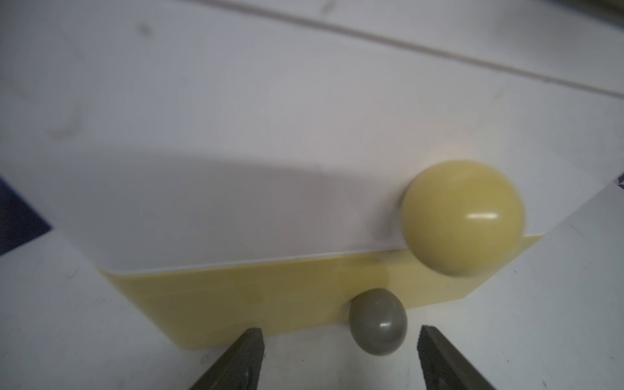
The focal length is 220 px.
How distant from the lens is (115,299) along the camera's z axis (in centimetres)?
12.2

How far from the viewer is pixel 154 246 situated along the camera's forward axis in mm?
61

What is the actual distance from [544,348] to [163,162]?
245mm

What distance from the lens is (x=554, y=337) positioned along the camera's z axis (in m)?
0.17

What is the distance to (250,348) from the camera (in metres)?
0.08

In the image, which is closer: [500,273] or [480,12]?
[480,12]

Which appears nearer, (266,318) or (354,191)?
(354,191)

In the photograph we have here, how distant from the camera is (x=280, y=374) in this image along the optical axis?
0.377ft

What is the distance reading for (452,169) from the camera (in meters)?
0.06

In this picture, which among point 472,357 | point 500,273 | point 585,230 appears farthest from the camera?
point 585,230

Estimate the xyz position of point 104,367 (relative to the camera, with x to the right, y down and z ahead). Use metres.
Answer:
(-0.108, 0.070, 0.103)

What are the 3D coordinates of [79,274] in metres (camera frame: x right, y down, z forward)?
(-0.145, 0.035, 0.126)

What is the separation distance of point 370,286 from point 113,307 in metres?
0.14

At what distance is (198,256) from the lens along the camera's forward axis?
67 millimetres

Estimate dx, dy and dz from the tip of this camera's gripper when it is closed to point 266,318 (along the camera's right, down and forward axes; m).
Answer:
(-0.032, 0.000, 0.012)

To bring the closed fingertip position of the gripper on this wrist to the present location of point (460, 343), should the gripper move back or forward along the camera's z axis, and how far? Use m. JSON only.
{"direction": "forward", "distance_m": 0.053}

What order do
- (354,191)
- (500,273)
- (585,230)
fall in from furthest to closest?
(585,230), (500,273), (354,191)

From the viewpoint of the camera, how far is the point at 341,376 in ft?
0.39

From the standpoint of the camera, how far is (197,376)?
10.8cm

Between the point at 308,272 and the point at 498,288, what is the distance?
0.18 metres

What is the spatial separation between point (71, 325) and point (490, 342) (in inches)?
9.80

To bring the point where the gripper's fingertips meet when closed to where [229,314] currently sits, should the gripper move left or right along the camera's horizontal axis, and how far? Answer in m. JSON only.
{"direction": "left", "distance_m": 0.045}

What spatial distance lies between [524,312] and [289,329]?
187 millimetres

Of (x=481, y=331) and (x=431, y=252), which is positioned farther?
(x=481, y=331)

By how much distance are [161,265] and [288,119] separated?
0.06 meters

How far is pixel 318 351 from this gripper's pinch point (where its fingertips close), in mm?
39

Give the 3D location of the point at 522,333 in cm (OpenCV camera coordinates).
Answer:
(14.3, 8.6, 16.3)
